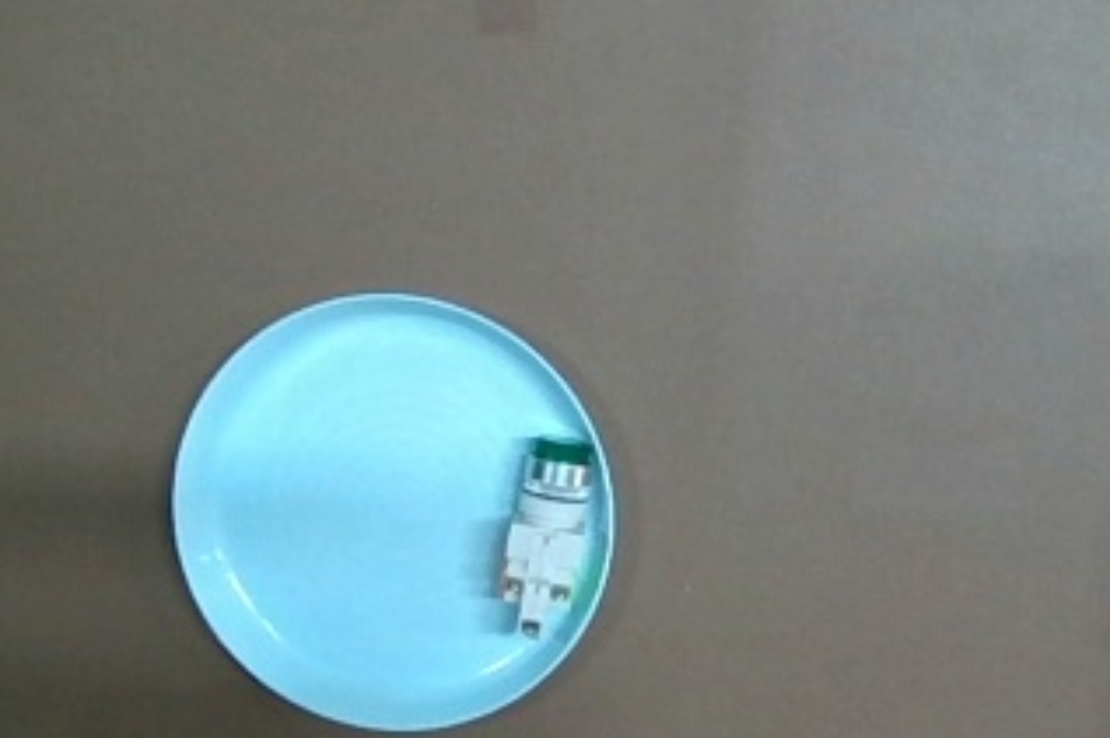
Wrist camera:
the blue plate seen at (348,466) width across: 7.3in
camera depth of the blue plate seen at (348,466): 22.7in
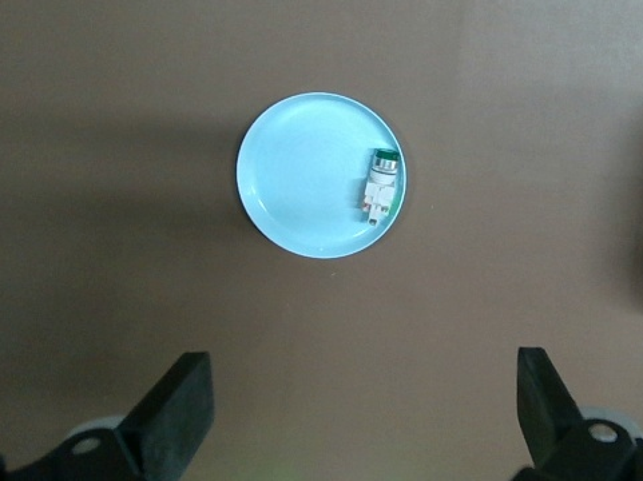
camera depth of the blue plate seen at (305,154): 22.7in
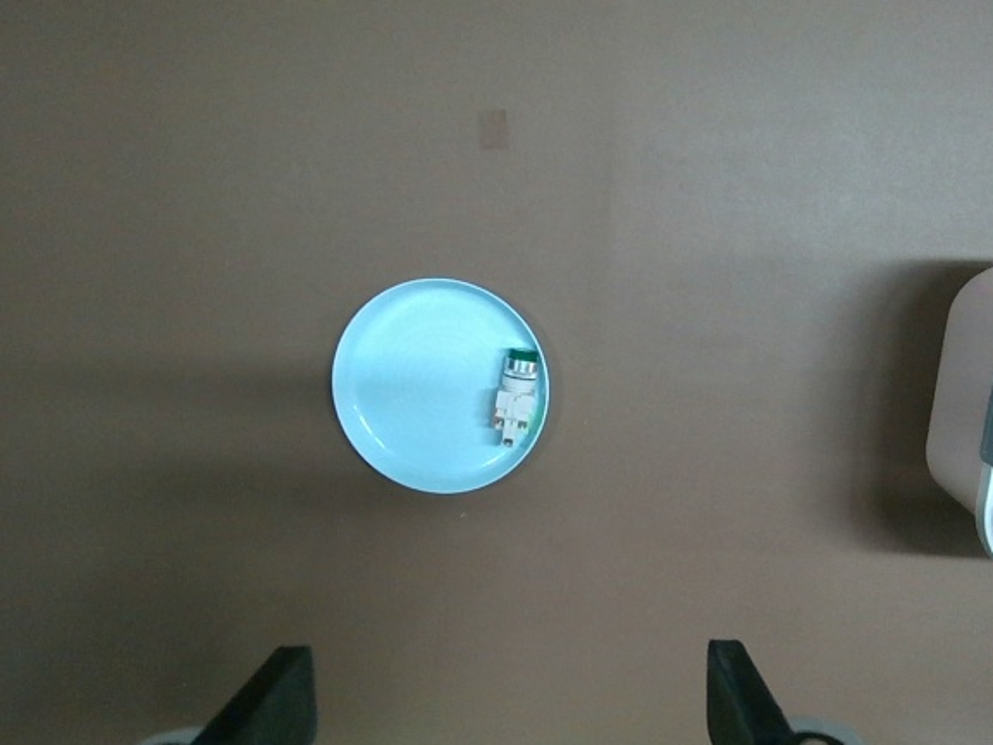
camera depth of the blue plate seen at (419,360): 22.7in
